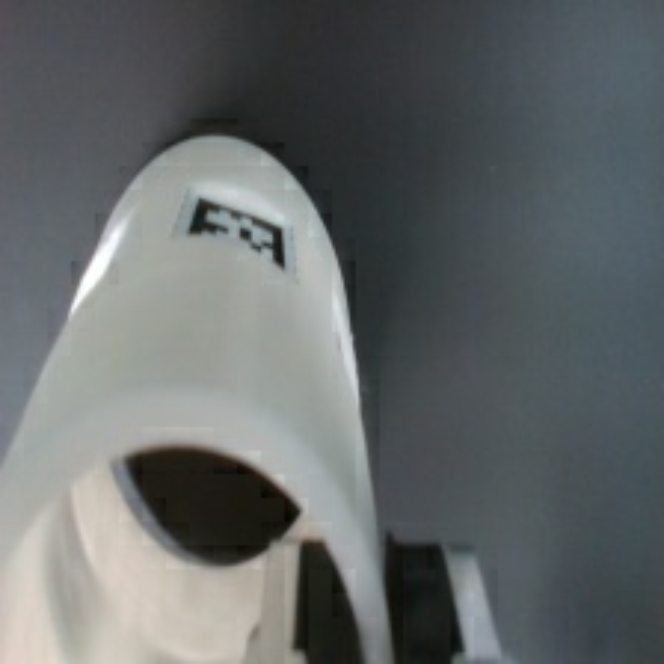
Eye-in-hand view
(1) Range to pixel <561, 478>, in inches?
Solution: roughly 7.1in
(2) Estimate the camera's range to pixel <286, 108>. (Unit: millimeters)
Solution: roughly 155mm
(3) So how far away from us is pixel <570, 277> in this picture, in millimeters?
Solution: roughly 171mm
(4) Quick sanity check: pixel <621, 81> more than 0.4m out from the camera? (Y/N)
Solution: N
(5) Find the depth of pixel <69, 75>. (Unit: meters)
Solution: roughly 0.148m
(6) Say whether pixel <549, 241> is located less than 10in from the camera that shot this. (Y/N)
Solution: Y
